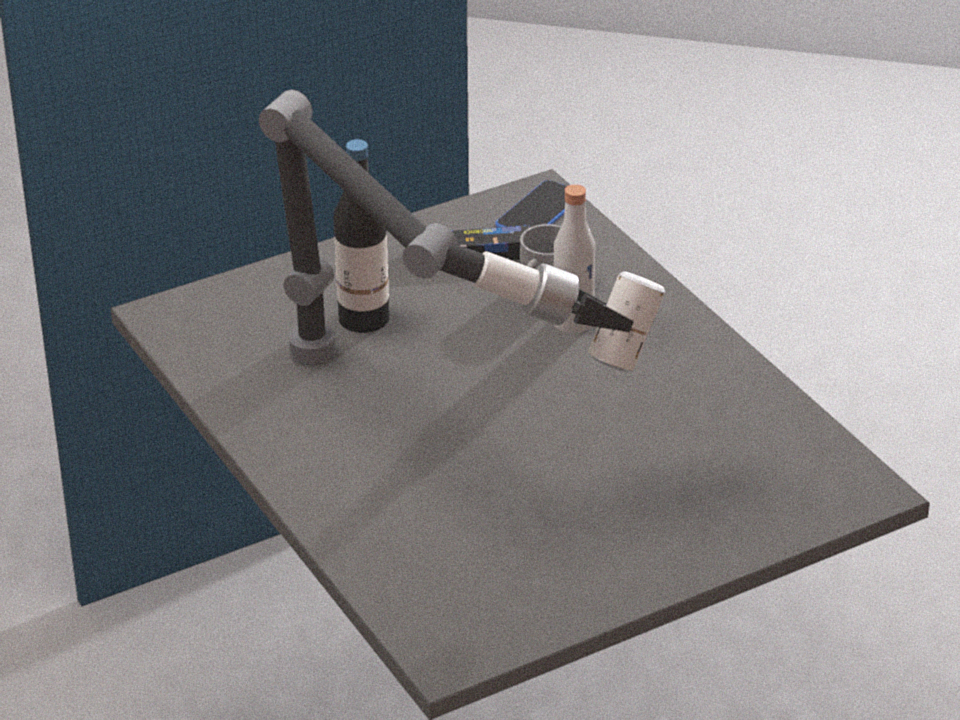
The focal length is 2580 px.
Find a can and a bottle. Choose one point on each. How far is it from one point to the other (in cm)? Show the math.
Can: pixel (638, 309), depth: about 340.6 cm
Bottle: pixel (360, 260), depth: about 372.5 cm
Gap across the image: about 39.0 cm
Depth gap = 372.5 - 340.6 = 31.9 cm
Straight-line distance = sqrt(gap across the image^2 + depth gap^2) = sqrt(39.0^2 + 31.9^2) = 50.4 cm
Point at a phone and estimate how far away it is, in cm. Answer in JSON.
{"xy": [537, 207], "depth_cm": 405.7}
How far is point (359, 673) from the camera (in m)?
4.41
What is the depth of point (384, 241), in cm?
373.4
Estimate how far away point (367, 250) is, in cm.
371.7
